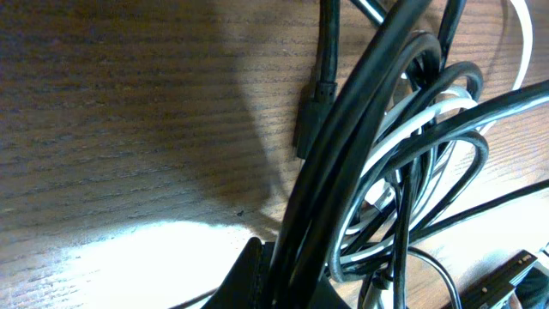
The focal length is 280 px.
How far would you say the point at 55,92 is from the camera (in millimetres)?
56

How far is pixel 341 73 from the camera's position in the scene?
92 millimetres

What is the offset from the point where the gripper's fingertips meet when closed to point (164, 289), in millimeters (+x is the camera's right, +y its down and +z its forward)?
(-39, 14, 2)

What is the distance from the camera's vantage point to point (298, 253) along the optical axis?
0.072 metres

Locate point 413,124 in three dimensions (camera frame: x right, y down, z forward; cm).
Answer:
(4.4, -1.0, 8.9)

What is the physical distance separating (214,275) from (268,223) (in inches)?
1.12

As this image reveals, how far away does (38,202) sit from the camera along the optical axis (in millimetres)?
64

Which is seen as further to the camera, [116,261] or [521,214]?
[521,214]

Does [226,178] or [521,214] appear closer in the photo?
[226,178]

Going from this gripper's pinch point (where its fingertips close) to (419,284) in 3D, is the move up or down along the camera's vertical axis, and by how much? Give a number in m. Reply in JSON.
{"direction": "down", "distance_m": 0.086}

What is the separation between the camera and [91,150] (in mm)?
65

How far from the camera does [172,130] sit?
0.073 meters

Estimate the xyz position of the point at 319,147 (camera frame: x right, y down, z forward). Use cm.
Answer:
(1.0, -0.2, 6.7)

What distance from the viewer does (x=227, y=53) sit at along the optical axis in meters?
0.071

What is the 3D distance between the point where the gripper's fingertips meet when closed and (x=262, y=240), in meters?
0.018

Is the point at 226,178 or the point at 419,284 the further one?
the point at 419,284

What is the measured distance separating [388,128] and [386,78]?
29mm

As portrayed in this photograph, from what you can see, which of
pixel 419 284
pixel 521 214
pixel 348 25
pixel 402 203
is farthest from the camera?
pixel 521 214

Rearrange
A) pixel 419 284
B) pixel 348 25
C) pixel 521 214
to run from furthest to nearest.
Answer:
pixel 521 214 → pixel 419 284 → pixel 348 25

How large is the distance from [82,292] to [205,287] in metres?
0.041

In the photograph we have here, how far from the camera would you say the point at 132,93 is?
0.064 meters

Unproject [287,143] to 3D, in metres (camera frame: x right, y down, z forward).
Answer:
(0.004, -0.004, 0.095)

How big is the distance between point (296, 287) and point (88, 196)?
5.7cm

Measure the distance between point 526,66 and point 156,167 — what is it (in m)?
0.201

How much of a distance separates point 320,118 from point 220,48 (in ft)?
0.126

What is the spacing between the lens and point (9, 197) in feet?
0.201

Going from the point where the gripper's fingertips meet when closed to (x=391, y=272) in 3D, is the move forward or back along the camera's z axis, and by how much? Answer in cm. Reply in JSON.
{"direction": "forward", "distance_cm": 3.1}
